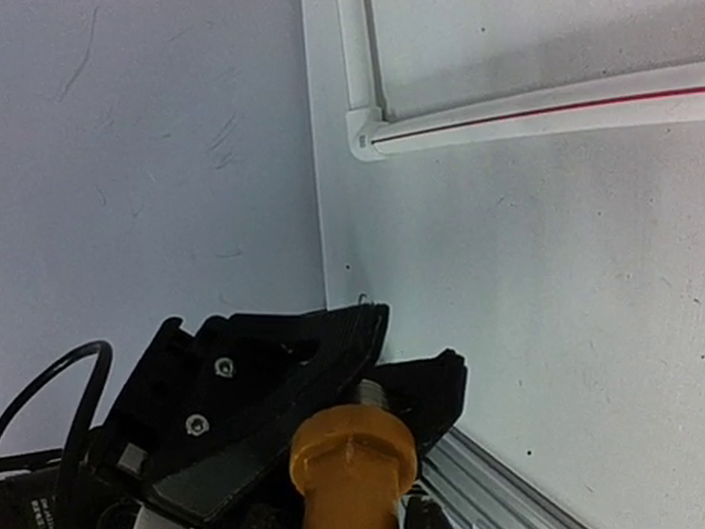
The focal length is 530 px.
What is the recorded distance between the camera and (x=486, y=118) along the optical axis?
0.340m

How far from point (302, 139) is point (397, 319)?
283mm

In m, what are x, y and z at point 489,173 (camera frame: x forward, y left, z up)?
(0.361, -0.097, 0.065)

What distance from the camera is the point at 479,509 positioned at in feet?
1.395

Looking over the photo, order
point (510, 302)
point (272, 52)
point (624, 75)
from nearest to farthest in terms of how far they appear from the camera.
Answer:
point (624, 75) → point (510, 302) → point (272, 52)

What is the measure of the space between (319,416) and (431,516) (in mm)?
33

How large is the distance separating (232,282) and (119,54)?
0.327 m

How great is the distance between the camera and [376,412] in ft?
0.357

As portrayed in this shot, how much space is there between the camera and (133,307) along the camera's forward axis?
632 millimetres

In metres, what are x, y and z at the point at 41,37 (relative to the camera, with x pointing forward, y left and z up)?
(0.505, 0.364, 0.268)

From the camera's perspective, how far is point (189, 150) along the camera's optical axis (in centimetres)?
61.7

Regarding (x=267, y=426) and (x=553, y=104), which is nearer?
(x=267, y=426)

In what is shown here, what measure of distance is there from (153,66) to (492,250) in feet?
1.494

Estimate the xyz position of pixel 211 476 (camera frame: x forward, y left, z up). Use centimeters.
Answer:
(14.1, 4.1, -6.2)

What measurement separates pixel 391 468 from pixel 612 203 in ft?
0.742

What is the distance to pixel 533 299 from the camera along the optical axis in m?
0.343

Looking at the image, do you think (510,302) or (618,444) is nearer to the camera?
(618,444)

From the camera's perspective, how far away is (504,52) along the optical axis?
1.043 feet

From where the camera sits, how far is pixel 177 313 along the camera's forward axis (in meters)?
0.657

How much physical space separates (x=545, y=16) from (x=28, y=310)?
0.634 metres

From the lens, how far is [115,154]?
0.579 m

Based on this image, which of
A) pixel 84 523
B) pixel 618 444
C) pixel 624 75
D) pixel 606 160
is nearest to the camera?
pixel 84 523

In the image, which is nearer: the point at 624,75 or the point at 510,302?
the point at 624,75
